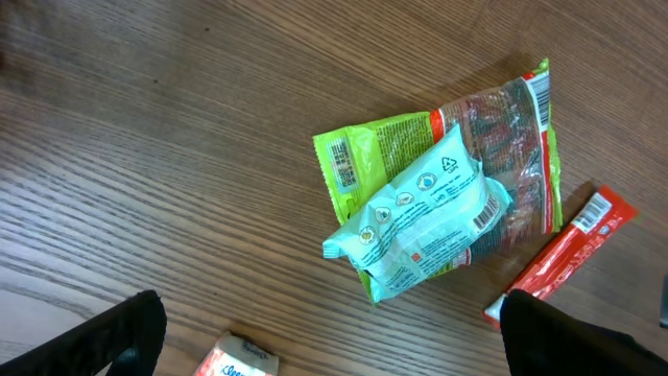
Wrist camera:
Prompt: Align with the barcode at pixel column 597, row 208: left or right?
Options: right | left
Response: right

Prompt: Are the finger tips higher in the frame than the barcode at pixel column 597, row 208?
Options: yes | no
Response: no

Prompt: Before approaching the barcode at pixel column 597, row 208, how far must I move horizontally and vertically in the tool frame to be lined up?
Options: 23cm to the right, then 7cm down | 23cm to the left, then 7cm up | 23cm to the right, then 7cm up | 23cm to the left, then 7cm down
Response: 23cm to the right, then 7cm down

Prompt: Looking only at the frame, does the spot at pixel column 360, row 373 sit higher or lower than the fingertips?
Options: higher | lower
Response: lower

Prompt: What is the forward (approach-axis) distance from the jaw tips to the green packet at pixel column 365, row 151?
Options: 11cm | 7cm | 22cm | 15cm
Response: 15cm

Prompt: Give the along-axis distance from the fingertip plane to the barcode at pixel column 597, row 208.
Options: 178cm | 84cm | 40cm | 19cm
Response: 19cm

